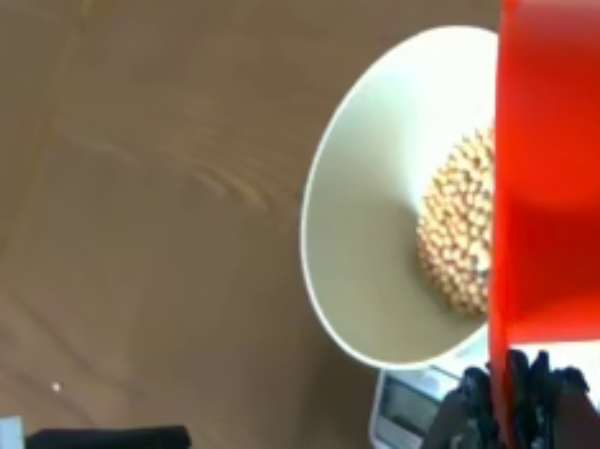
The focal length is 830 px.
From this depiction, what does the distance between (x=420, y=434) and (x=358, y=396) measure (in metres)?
0.078

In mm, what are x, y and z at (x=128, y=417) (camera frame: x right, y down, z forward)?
(-138, 162, 773)

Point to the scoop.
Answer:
[583, 164]

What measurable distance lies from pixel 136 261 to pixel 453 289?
445mm

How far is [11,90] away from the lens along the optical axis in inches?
42.01

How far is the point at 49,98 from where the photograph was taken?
3.574 ft

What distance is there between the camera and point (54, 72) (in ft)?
3.562

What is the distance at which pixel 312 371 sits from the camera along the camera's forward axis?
1.939 feet

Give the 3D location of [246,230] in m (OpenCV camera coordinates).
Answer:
(-0.038, 0.004, 0.697)

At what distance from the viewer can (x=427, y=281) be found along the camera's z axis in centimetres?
46.1

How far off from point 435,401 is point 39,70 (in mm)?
771

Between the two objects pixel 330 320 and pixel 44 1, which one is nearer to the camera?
pixel 330 320

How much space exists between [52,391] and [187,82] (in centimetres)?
33.2

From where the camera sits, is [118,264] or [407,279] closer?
[407,279]

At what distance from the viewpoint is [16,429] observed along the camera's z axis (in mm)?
435

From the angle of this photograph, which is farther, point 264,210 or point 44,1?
point 44,1

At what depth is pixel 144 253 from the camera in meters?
0.820

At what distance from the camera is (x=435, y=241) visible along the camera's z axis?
46.3 cm
